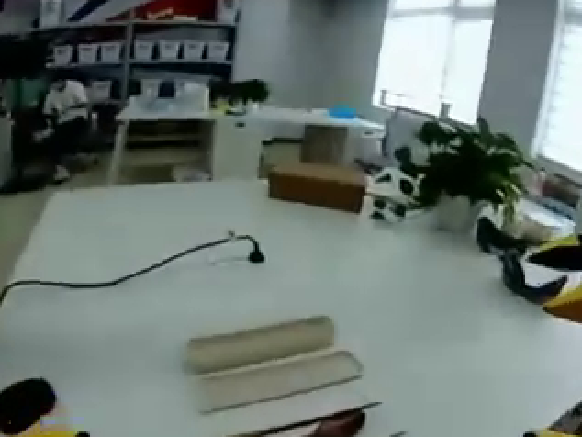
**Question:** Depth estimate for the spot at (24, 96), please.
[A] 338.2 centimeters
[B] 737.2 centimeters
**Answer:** A

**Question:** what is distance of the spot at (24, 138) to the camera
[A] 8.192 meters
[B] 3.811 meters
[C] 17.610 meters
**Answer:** B

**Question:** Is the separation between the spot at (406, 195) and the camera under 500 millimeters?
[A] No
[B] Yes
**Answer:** A

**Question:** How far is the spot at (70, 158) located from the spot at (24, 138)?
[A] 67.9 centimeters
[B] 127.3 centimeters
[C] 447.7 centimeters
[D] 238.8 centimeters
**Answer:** A

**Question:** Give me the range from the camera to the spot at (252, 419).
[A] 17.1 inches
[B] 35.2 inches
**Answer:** A

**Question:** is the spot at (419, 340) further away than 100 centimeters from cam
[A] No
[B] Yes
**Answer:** A

